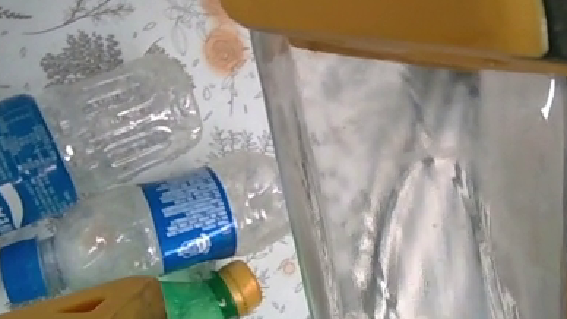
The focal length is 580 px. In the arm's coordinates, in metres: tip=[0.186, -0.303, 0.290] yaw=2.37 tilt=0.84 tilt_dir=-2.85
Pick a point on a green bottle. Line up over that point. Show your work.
Green bottle: at (200, 308)
Where the gripper would land: (366, 302)
Gap right in the image ≈ 0.029 m (as if seen from straight overhead; perspective puts the point's pixel left of the landing spot)
Gap up in the image ≈ -0.024 m
Image right, in the arm's axes = (cos(yaw), sin(yaw)) = (cos(2.37), sin(2.37)) = (-0.717, 0.697)
Image up, in the arm's axes = (-sin(yaw), cos(yaw)) = (-0.697, -0.717)
Move = gap right × image right + gap up × image up = 0.029 × (-0.717, 0.697) + (-0.024) × (-0.697, -0.717) = (-0.004, 0.037) m
Goal = tip + move = (0.186, -0.303) + (-0.004, 0.037) = (0.182, -0.266) m
Length of the move = √((-0.004)² + 0.037²) = 0.037 m
Lined up to begin with (within 0.02 m)? 0.037 ≥ 0.02, so no
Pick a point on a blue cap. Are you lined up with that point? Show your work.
Blue cap: at (21, 264)
Where the gripper would land: (366, 302)
Gap right in the image ≈ -0.059 m
Gap up in the image ≈ 0.001 m
Image right, in the arm's axes = (cos(yaw), sin(yaw)) = (cos(2.37), sin(2.37)) = (-0.717, 0.697)
Image up, in the arm's axes = (-sin(yaw), cos(yaw)) = (-0.697, -0.717)
Move = gap right × image right + gap up × image up = -0.059 × (-0.717, 0.697) + 0.001 × (-0.697, -0.717) = (0.042, -0.042) m
Goal = tip + move = (0.186, -0.303) + (0.042, -0.042) = (0.228, -0.345) m
Length of the move = √(0.042² + (-0.042)²) = 0.059 m
Lined up (within 0.02 m)? 0.059 ≥ 0.02, so no
